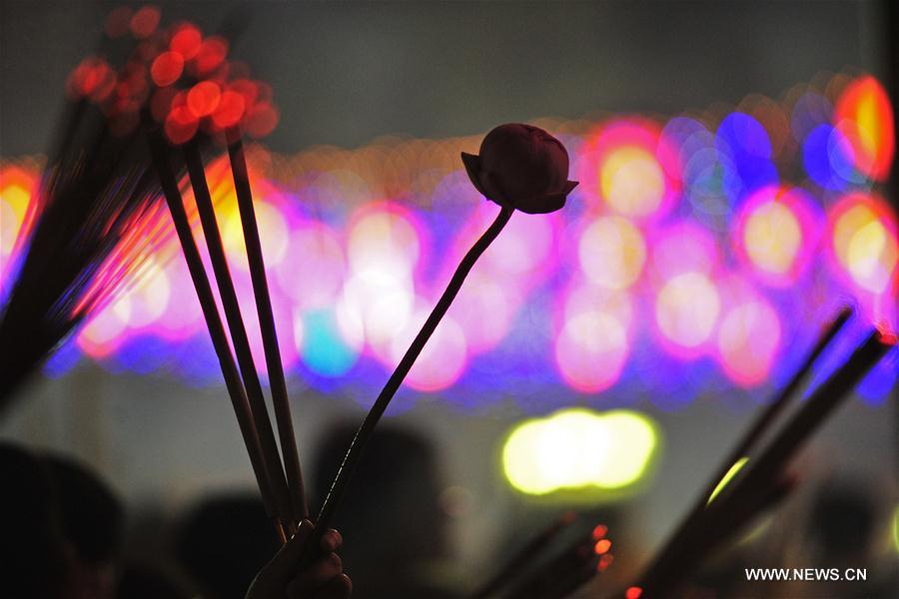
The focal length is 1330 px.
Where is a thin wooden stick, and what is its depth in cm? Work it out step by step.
Position in the image: (215, 326)
Edge pixels: (152, 132), (281, 536)
Size in pixels = √((281 − 152)² + (536 − 132)²) = 424 px
True size ≈ 28.0 cm
Distance from the camera = focal length × true size ÷ size in pixels = 1330 × 28.0 ÷ 424 = 87.8 cm
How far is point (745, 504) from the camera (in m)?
0.939
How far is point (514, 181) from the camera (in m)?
0.833
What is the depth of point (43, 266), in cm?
92.4
